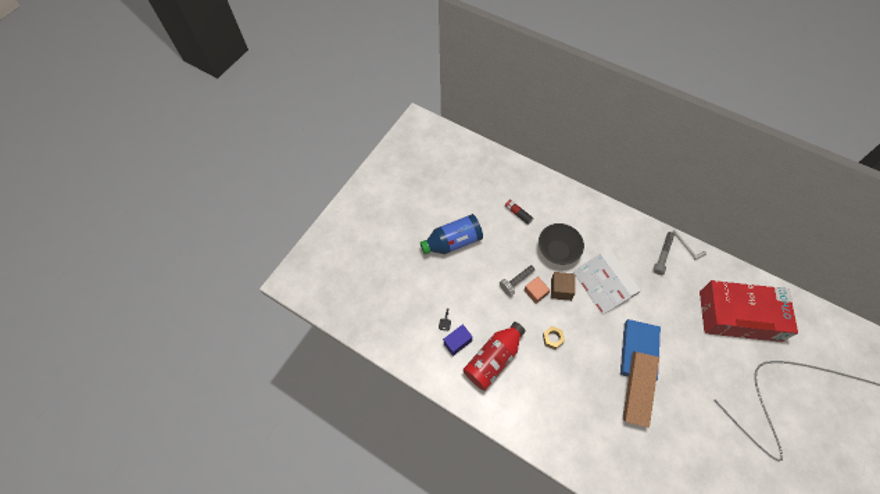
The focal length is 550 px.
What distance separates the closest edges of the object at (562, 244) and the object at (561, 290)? 20mm.
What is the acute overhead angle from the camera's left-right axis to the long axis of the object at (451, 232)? 23°.
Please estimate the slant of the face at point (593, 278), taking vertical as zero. 71°.
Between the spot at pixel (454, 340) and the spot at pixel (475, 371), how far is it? 78mm.
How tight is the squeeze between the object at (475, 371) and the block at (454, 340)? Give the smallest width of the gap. 27mm.
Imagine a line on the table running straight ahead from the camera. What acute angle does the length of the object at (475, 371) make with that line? 45°.
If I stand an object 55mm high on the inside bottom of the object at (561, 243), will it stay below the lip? No.
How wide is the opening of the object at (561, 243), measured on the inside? 94mm.
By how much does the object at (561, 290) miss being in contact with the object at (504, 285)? 38mm.
